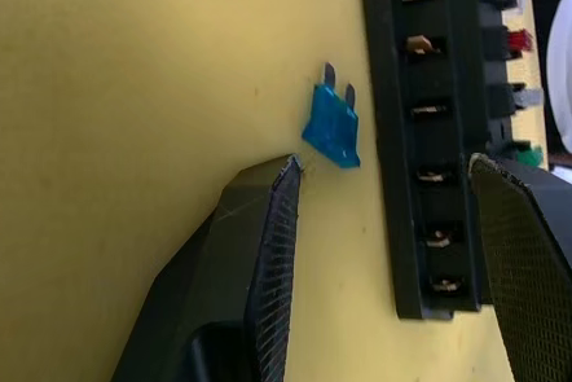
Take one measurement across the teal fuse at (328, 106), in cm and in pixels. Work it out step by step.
True span ≈ 2.3 cm
Edges: (326, 62), (331, 161)
Span in pixels = √((331 − 326)² + (161 − 62)²) = 99 px
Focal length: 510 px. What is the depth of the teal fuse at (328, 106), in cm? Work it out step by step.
Depth = focal length × true span ÷ span in pixels = 510 × 2.3 ÷ 99 = 11.8 cm
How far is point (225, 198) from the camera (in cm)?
8.1
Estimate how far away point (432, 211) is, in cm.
13.8
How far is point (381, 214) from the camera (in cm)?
13.9
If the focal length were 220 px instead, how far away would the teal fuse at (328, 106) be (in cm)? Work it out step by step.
Depth = focal length × true span ÷ span in pixels = 220 × 2.3 ÷ 99 = 5.1 cm
